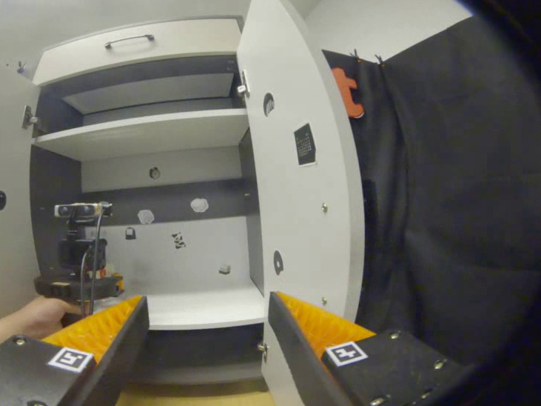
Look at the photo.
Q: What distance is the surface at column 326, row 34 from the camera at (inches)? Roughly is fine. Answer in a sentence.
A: The surface at column 326, row 34 appears at a camera distance of 44 inches.
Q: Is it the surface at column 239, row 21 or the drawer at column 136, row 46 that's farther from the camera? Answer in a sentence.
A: Of the two, the surface at column 239, row 21 and the drawer at column 136, row 46, the farther is the surface at column 239, row 21.
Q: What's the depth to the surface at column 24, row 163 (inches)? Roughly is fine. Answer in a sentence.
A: The surface at column 24, row 163 has a depth from the camera of 10 inches.
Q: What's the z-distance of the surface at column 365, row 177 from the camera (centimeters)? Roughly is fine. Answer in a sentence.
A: From where the picture was taken, the surface at column 365, row 177 is about 94 centimeters away.
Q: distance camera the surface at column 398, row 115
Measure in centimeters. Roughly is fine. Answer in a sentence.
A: The estimated depth of the surface at column 398, row 115 from the camera is 101 centimeters.
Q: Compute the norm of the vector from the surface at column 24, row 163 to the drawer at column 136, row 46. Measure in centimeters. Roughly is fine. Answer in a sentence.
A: The distance separating the surface at column 24, row 163 and the drawer at column 136, row 46 is roughly 38 centimeters.
